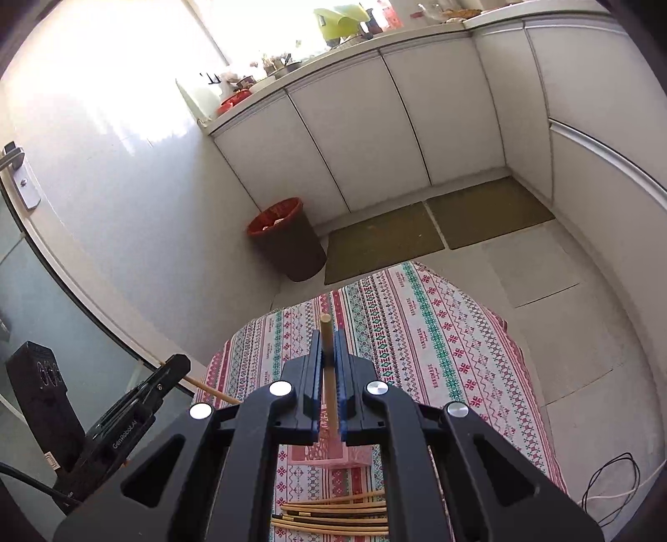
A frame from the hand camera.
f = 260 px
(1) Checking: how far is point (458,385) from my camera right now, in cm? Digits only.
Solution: 31.1
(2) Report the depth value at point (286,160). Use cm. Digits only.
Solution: 102.9
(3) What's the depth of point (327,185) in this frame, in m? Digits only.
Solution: 1.104
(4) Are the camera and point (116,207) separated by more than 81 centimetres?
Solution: nope
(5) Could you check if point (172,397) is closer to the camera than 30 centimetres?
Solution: nope
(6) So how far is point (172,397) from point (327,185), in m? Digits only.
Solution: 1.004
